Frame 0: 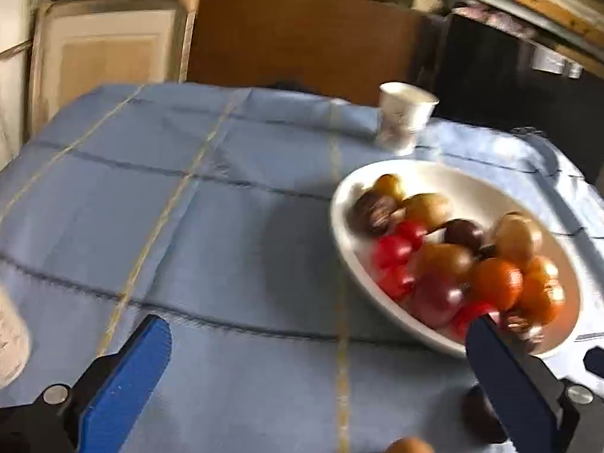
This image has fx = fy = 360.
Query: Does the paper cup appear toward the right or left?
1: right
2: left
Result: 1
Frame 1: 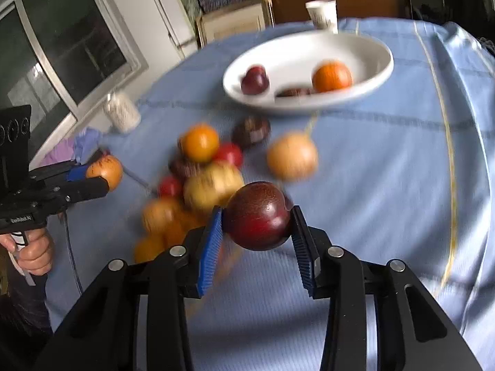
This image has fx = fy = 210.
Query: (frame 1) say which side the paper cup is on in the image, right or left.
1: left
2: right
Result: 2
